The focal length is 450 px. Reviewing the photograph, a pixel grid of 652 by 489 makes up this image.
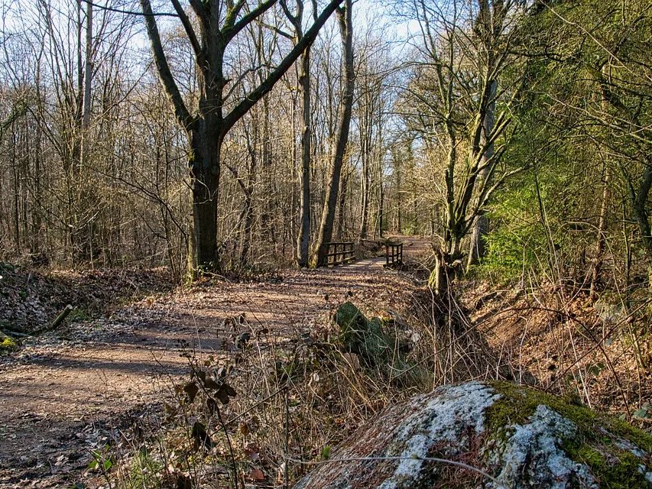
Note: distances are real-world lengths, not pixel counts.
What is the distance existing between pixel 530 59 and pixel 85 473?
8.37 meters

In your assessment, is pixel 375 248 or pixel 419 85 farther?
pixel 375 248

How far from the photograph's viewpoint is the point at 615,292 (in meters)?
6.11

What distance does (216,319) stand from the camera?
8.05m

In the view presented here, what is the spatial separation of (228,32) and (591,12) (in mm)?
8503

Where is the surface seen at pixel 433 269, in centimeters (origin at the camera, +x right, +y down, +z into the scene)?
(221, 51, 924)

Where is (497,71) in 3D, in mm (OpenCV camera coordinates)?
(3258, -3280, 8469)

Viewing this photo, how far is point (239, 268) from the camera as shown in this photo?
13.6m

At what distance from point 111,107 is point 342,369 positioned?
16486 millimetres

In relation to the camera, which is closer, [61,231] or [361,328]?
[361,328]

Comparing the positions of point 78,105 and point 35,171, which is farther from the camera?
point 35,171

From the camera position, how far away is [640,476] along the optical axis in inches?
46.6

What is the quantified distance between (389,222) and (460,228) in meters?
37.9

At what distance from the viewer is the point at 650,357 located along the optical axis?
19.3ft

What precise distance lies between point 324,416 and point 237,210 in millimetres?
12791

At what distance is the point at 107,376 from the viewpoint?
5836 millimetres

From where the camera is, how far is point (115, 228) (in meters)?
17.6

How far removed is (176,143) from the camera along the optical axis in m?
15.2

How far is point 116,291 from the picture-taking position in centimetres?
1232

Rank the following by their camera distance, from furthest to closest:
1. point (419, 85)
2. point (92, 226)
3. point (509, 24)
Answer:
point (92, 226), point (419, 85), point (509, 24)

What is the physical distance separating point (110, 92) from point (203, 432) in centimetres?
2198

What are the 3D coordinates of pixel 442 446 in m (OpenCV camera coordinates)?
(0.36, 0.62, 1.38)

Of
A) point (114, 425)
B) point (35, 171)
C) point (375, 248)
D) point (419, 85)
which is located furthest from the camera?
point (375, 248)
